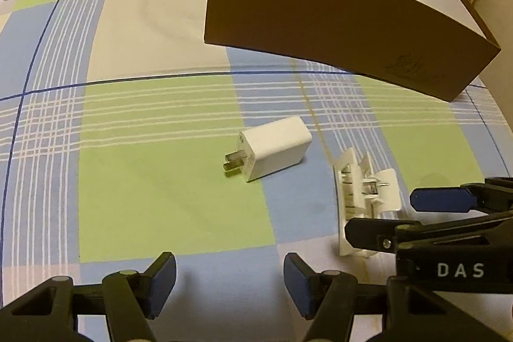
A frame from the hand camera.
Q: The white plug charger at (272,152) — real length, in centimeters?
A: 6.7 cm
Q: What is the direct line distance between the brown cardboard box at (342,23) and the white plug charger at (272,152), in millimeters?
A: 151 mm
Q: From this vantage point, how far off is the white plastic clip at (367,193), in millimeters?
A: 200 mm
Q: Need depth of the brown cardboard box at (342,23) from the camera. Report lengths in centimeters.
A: 24.5 cm
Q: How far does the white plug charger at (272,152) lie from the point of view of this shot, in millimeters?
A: 210 mm
